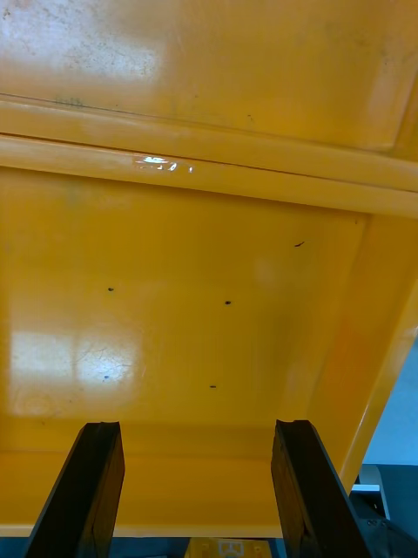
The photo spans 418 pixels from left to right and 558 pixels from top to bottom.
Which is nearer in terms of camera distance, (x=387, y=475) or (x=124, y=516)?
(x=124, y=516)

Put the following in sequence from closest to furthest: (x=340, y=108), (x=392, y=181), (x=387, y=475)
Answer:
(x=392, y=181) → (x=340, y=108) → (x=387, y=475)

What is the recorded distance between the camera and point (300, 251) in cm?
27.0

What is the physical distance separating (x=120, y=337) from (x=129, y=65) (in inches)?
7.88

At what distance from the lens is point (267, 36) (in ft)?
0.71

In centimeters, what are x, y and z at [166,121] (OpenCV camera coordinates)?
(-2.3, -10.0, 22.8)

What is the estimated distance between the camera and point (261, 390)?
31.8 centimetres

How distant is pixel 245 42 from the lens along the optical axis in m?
0.22

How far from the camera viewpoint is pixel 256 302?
284mm

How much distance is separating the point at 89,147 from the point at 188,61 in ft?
0.32

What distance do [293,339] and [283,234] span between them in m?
0.10

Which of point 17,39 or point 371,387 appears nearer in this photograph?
point 17,39

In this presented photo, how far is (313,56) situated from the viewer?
22.2cm

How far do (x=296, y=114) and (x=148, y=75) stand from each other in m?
0.10

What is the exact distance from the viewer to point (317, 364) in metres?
0.31

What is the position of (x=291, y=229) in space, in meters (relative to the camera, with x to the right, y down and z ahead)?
(0.070, -0.031, 0.263)

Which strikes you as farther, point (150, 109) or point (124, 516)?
point (124, 516)

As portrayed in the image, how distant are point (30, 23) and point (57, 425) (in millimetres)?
314

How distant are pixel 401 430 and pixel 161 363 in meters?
0.27

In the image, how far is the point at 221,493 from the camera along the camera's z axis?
31.9cm

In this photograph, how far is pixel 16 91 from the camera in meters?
0.22

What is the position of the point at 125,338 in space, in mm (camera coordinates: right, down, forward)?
(-63, 57, 287)

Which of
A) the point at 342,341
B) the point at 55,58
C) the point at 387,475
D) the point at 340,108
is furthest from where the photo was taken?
the point at 387,475
